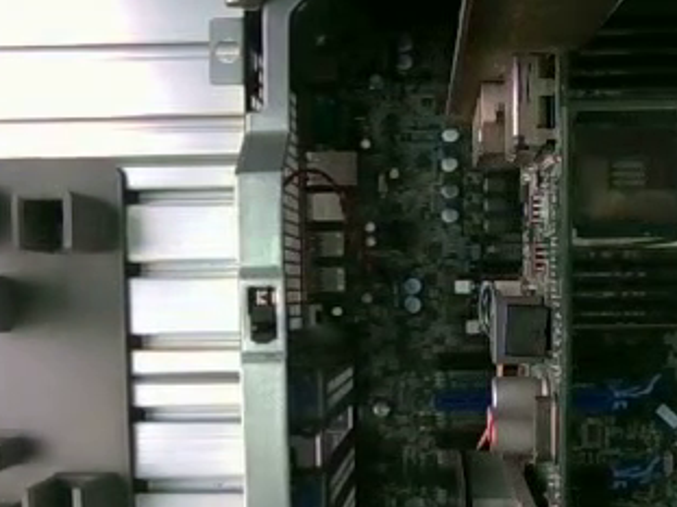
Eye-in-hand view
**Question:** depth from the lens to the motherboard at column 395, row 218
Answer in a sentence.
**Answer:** The camera is separated from the motherboard at column 395, row 218 by 17.7 inches.

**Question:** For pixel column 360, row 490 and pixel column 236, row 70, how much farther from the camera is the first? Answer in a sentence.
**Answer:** The depth gap between pixel column 236, row 70 and the farther pixel column 360, row 490 is 4.8 inches.

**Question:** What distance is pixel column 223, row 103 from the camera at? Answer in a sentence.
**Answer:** The estimated depth of pixel column 223, row 103 from the camera is 19.1 inches.

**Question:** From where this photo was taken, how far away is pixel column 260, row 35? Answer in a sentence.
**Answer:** In camera coordinates, pixel column 260, row 35 has a depth of 12.9 inches.

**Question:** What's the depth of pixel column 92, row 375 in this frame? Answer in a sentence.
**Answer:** The camera sees pixel column 92, row 375 at a depth of 19.2 inches.

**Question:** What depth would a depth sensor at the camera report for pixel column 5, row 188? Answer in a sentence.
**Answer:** In this image, the depth of pixel column 5, row 188 is roughly 19.7 inches.

